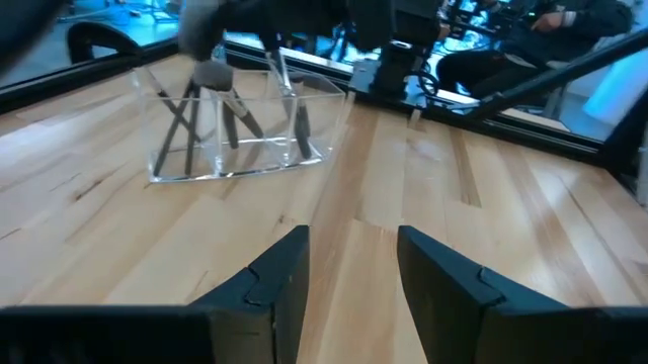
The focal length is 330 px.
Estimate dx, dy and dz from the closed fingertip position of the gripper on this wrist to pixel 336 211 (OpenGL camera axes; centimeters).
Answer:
(0.0, -0.6, -19.5)

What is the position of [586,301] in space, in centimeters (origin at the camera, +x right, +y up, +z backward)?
(21.8, -9.8, -27.1)

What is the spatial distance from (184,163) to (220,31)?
131 millimetres

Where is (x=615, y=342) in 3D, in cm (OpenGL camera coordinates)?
(3.3, -1.8, -3.7)

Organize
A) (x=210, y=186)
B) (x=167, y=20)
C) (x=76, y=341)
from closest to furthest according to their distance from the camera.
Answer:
(x=76, y=341) → (x=210, y=186) → (x=167, y=20)

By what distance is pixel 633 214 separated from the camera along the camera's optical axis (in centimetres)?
41.0

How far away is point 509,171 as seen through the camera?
44.0 cm

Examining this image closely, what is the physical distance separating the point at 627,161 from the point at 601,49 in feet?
0.57

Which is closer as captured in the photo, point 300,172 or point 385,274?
point 385,274

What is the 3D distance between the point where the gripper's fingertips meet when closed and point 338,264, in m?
0.15

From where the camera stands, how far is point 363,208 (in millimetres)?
317

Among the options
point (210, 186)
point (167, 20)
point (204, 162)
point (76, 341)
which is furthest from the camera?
point (167, 20)

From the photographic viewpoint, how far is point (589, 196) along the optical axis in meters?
0.43

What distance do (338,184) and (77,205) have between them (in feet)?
0.74

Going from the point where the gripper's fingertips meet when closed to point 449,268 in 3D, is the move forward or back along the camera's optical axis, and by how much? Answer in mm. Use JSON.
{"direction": "back", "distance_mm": 35}

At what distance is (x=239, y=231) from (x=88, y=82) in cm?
31.9

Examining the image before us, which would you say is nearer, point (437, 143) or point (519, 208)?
point (519, 208)

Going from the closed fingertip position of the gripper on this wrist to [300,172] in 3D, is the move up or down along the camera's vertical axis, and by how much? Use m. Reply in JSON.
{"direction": "up", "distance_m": 0.033}

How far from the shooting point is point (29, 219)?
9.16 inches

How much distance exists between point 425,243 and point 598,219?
1.369 feet

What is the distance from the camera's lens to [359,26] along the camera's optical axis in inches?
8.55

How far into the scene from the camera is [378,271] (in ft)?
0.84

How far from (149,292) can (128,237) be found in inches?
2.13

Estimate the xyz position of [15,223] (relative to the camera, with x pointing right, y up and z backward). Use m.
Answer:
(-0.217, -0.027, -0.227)

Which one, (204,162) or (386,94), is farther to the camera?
(386,94)

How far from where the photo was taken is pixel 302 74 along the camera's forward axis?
21.53 inches

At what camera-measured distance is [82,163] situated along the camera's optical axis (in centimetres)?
29.0
